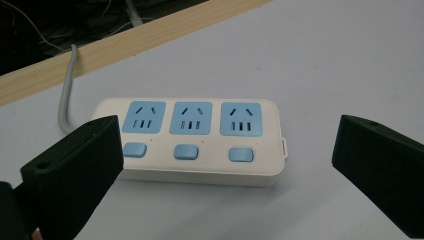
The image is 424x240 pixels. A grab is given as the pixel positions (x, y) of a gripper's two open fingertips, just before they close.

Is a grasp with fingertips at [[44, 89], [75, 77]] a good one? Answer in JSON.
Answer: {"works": false, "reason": "slips"}

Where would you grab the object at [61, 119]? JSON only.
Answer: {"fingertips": [[52, 107], [79, 97]]}

